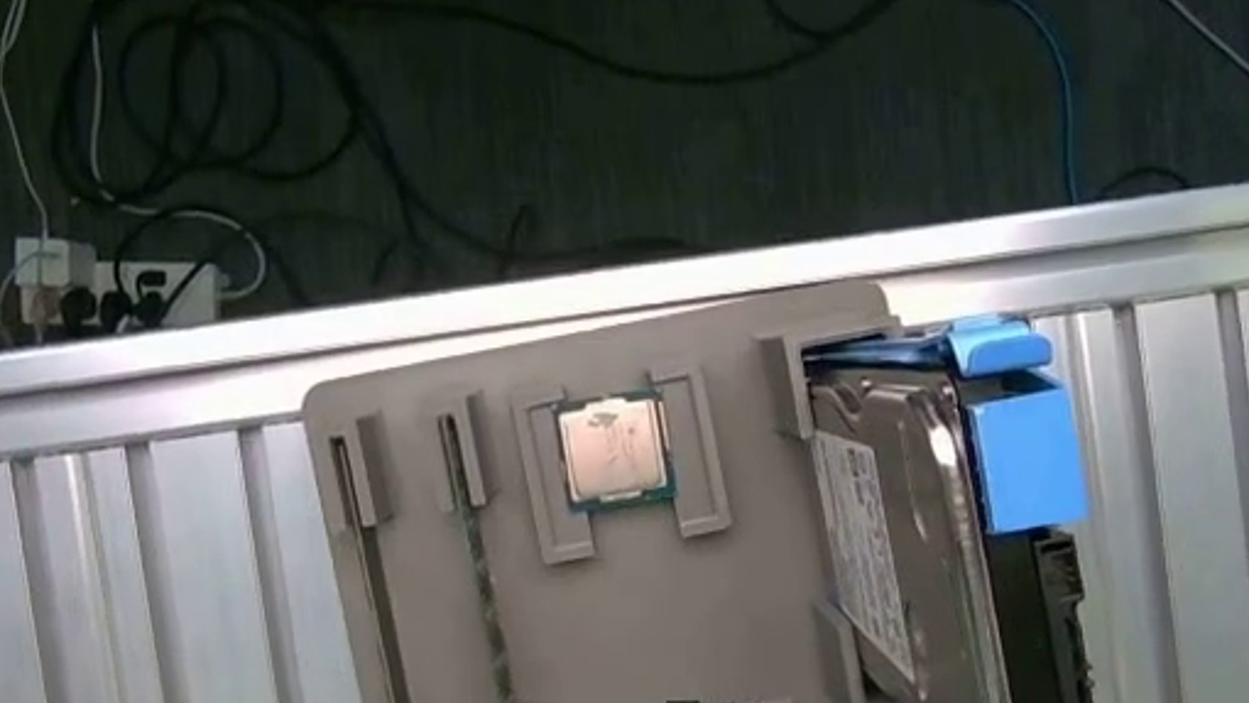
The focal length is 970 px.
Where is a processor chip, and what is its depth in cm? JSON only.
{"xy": [611, 437], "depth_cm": 32.6}
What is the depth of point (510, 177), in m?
1.163
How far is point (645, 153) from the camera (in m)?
1.169
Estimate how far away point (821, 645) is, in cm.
33.7
